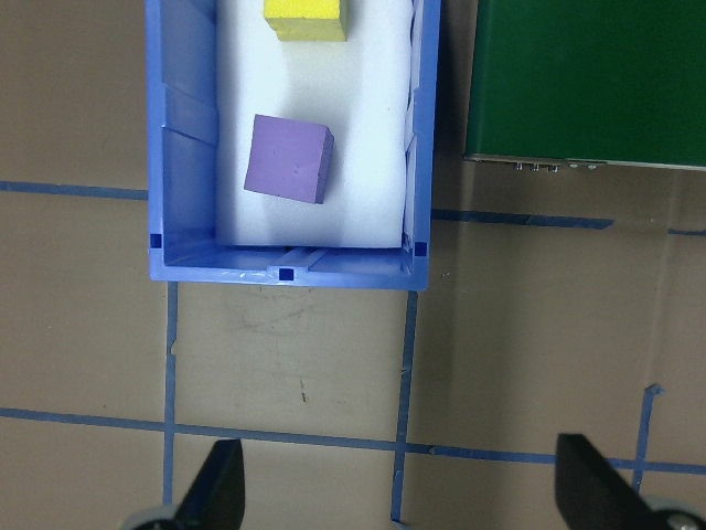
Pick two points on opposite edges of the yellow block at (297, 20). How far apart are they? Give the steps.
Physical size ≈ 6.0 cm
Edge pixels: (266, 20), (344, 20)
Size in pixels = 344 − 266 = 78 px
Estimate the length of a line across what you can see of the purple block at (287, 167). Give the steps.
Physical size ≈ 6.0 cm
Edge pixels: (283, 198), (295, 120)
Size in pixels = √((295 − 283)² + (198 − 120)²) = 79 px
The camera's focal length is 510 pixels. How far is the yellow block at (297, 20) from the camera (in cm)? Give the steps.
Depth = focal length × physical size ÷ size in pixels = 510 × 6.0 ÷ 78 = 39.2 cm
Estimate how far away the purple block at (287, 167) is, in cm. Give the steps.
Depth = focal length × physical size ÷ size in pixels = 510 × 6.0 ÷ 79 = 38.7 cm
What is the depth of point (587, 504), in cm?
12.1
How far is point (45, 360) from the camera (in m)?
0.531
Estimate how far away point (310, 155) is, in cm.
39.7
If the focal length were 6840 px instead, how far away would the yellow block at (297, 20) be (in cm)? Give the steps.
Depth = focal length × physical size ÷ size in pixels = 6840 × 6.0 ÷ 78 = 526.2 cm
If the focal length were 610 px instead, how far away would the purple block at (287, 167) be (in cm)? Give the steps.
Depth = focal length × physical size ÷ size in pixels = 610 × 6.0 ÷ 79 = 46.3 cm
